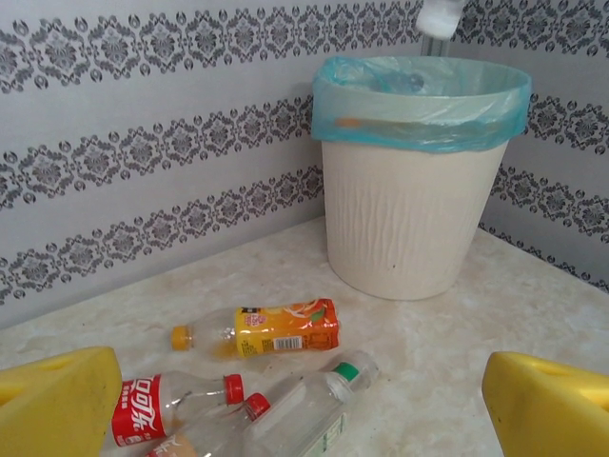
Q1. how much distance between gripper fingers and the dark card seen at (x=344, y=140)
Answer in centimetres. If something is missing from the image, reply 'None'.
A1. None

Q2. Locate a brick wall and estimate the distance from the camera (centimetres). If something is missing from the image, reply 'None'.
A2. None

